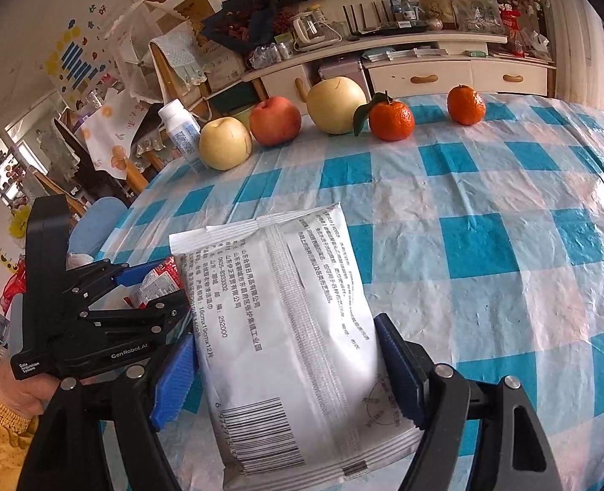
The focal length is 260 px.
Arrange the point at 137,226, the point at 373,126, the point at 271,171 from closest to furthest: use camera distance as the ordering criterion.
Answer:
the point at 373,126 → the point at 271,171 → the point at 137,226

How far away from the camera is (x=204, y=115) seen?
4.466ft

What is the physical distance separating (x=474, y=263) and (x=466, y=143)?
16.3 cm

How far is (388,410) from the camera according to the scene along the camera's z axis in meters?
0.082

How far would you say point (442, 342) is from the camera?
0.430 feet

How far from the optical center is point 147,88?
1.089 meters

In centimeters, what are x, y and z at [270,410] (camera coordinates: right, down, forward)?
(-1.1, 6.2, 8.3)

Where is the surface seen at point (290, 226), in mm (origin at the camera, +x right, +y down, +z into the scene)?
(-6, -9, 122)

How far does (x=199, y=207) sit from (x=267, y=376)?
296 mm

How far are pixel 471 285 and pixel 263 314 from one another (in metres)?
0.136

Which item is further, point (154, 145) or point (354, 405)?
point (154, 145)

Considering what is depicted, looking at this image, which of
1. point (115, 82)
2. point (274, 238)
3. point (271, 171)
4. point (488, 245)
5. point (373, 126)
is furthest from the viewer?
point (115, 82)

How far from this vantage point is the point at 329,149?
311 mm

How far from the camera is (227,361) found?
3.70 inches

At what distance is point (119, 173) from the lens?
1.155 metres

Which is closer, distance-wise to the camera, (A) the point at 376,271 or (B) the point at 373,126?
(A) the point at 376,271

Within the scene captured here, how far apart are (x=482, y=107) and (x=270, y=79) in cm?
123.4

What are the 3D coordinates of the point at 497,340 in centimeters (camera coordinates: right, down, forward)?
(11.9, 5.6, 11.6)

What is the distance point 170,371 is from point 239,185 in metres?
0.290

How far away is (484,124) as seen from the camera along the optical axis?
9.60 inches

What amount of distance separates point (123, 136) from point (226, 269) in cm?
149.6

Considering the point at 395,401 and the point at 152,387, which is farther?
the point at 395,401

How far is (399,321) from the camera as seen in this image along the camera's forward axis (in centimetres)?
15.0
